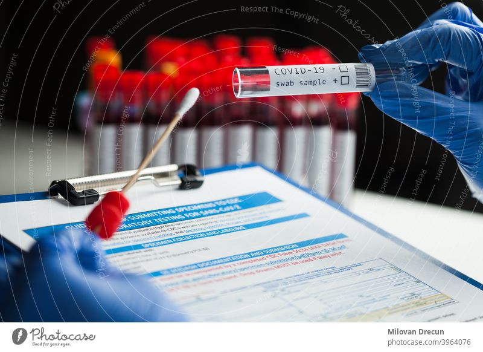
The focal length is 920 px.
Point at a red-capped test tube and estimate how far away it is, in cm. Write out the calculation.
Pixel: (345, 147)
Opposite edges: (342, 204), (348, 93)
Size in the image = √((348 − 342)² + (204 − 93)²) = 111 px
True size ≈ 6.7 cm
Distance from the camera = focal length × true size / size in the image = 920 × 6.7 / 111 = 55.5 cm
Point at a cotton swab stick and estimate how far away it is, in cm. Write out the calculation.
Pixel: (117, 199)
Opposite edges: (95, 231), (197, 89)
Size in the image = √((197 − 95)² + (231 − 89)²) = 175 px
True size ≈ 6.5 cm
Distance from the camera = focal length × true size / size in the image = 920 × 6.5 / 175 = 34.2 cm
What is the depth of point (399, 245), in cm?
36.7
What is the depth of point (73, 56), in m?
0.676
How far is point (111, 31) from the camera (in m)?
0.663
